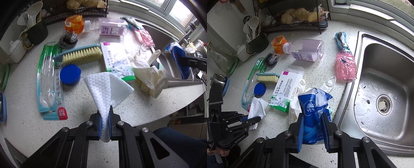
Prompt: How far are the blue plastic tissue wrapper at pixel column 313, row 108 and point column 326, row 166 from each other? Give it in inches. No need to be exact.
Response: 7

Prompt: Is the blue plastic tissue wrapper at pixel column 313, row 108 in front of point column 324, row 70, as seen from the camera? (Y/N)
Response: Y.

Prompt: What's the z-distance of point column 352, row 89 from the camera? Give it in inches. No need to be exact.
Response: 9

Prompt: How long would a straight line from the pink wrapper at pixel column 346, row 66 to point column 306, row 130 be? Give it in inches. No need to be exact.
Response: 7

